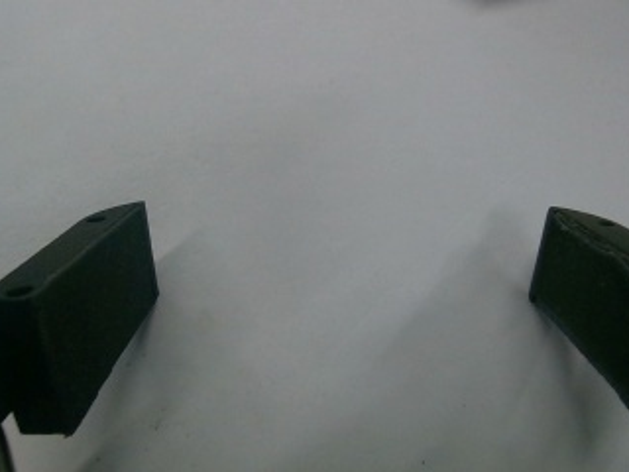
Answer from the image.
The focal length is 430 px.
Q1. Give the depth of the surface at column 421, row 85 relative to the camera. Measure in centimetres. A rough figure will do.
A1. The camera is 13 centimetres from the surface at column 421, row 85.

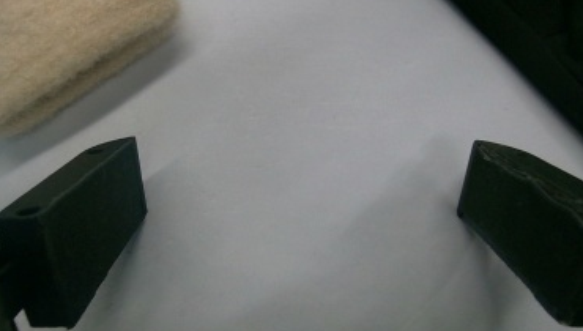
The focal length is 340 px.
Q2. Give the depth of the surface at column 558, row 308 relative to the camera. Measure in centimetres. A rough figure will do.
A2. The camera is 6 centimetres from the surface at column 558, row 308.

